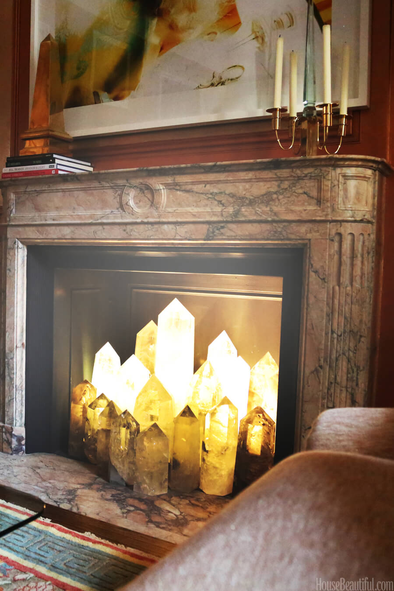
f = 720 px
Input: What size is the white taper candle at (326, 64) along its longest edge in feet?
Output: 0.7 ft
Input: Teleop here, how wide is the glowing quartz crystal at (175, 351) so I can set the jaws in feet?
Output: 0.4 ft
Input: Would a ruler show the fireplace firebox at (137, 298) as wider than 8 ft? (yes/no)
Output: no
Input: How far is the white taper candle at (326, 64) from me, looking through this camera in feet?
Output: 7.0 ft
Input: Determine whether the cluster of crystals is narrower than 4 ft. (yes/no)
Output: yes
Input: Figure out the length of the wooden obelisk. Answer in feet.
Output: 1.5 ft
